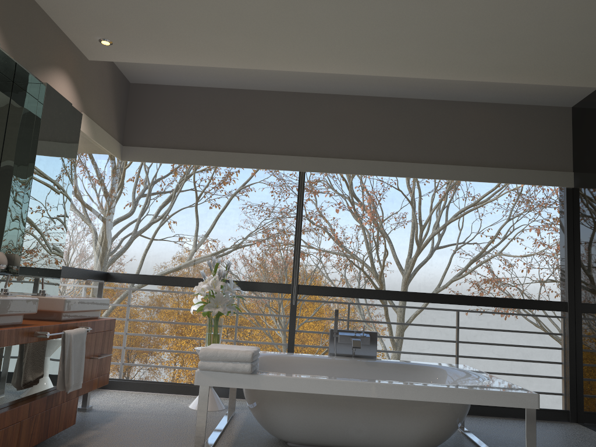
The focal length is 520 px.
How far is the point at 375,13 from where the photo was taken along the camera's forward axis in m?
3.31

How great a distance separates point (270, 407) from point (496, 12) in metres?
2.83

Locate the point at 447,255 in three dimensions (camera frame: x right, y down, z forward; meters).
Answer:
(1.95, 0.49, 6.70)

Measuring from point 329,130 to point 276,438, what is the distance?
114 inches

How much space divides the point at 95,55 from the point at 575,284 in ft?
15.5

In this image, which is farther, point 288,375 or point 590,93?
point 590,93

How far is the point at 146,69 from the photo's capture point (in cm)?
490

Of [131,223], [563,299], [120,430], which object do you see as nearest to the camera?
[120,430]

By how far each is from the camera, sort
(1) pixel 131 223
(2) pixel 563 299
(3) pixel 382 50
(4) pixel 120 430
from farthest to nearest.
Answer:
(1) pixel 131 223
(2) pixel 563 299
(3) pixel 382 50
(4) pixel 120 430

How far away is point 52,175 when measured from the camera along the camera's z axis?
3.74 metres

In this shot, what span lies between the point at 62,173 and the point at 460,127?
12.0 feet

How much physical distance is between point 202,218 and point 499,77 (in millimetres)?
4429

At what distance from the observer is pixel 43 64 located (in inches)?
141

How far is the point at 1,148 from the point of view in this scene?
3.50 meters

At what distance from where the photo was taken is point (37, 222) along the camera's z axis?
357 centimetres

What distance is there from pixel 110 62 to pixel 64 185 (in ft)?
4.60

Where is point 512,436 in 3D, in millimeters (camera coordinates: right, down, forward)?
(1661, 1692, 3998)

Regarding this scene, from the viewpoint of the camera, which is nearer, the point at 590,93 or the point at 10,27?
the point at 10,27

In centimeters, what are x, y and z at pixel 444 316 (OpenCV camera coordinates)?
(185, 124, 651)

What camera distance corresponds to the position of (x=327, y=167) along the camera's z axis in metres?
5.06

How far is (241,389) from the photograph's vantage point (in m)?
4.78

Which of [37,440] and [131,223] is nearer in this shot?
[37,440]

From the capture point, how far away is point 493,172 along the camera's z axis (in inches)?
198
